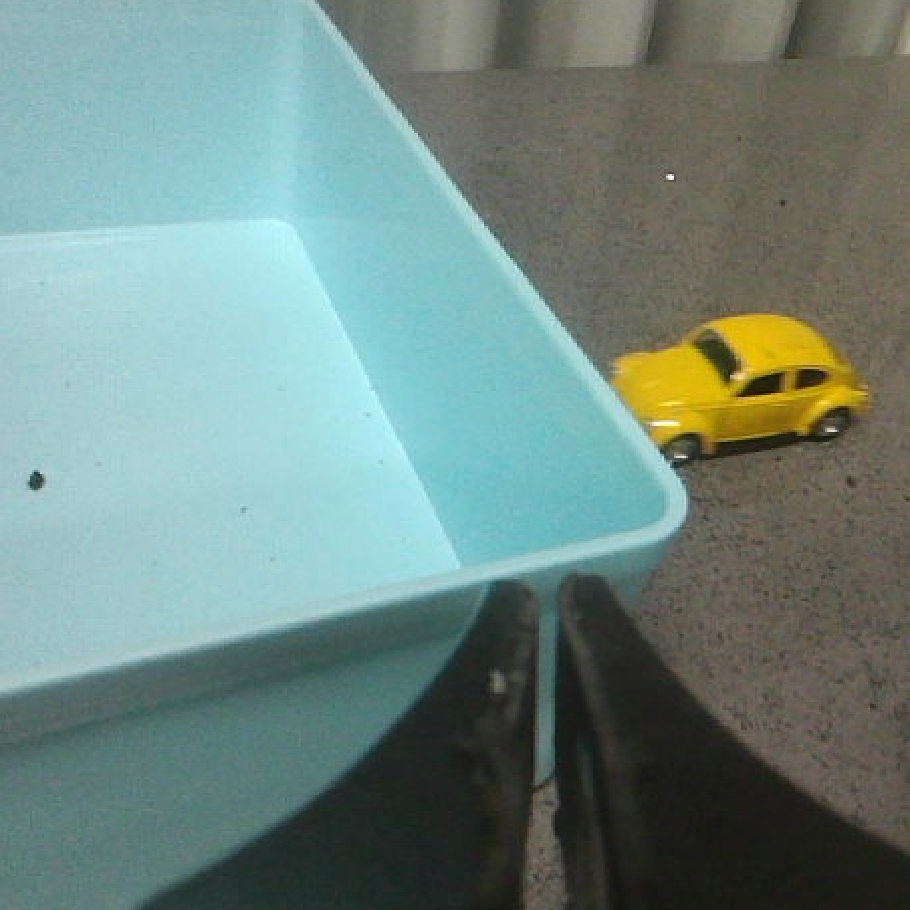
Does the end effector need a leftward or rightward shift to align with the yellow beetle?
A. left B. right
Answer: B.
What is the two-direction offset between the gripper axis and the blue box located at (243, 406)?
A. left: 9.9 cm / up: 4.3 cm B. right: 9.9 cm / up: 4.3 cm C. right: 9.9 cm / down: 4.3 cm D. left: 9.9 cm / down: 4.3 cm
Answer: D.
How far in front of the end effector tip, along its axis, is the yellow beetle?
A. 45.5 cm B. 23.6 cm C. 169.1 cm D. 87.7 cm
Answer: B.
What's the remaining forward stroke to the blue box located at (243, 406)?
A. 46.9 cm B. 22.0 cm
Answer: B.
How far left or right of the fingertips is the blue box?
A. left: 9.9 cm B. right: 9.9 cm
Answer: A.
